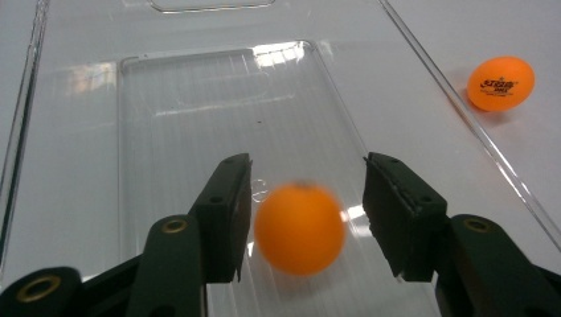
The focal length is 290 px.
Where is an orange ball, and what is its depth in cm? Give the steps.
Pixel: (502, 79)
Edge pixels: (500, 57), (500, 110)
Apparent size = 110 - 57 = 53 px
Real size ~ 3.8 cm
Distance = focal length * real size / apparent size = 290 * 3.8 / 53 = 20.8 cm
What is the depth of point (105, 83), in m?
0.201
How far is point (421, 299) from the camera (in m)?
0.152
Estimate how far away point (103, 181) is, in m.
0.167
